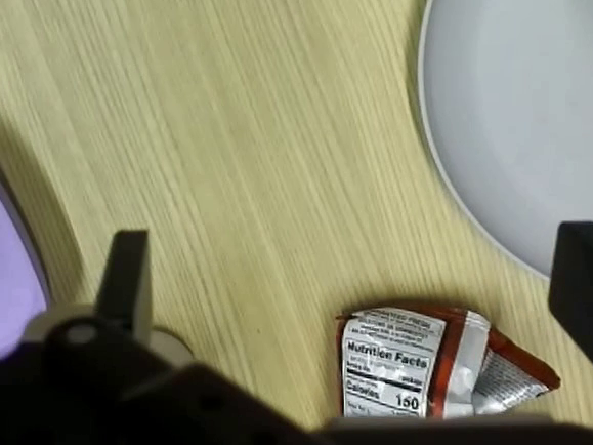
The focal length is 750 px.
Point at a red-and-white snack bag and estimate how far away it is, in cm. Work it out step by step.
Position in the image: (434, 365)
Edge pixels: (340, 359), (540, 359)
Size in pixels = 540 - 340 = 200 px
True size ≈ 10.4 cm
Distance from the camera = focal length * true size / size in pixels = 750 * 10.4 / 200 = 39.0 cm
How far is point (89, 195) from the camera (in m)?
0.436
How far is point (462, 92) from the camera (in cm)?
38.0
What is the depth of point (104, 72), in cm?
41.1
